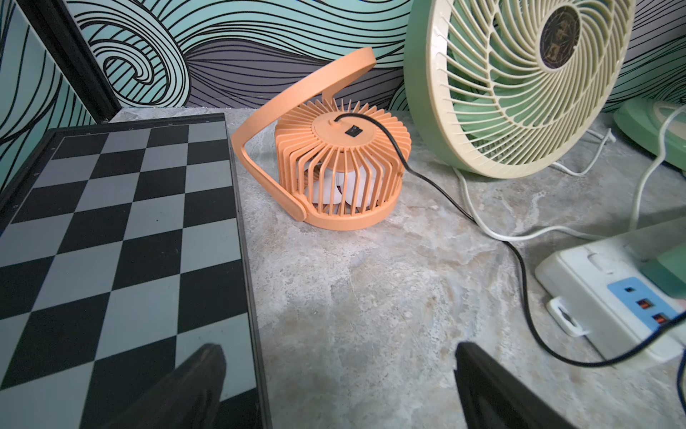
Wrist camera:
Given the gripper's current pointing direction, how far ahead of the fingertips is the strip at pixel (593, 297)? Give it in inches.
Along where the gripper points, the separation between its tips and the strip at pixel (593, 297) is 2.5 inches.

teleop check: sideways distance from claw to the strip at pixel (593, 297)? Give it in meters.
The sideways correction needed to align the end effector with the strip at pixel (593, 297) is 0.177 meters to the right.

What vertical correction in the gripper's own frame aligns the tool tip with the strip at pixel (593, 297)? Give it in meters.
The gripper's vertical error to the strip at pixel (593, 297), expressed in its own frame, is 0.033 meters down.

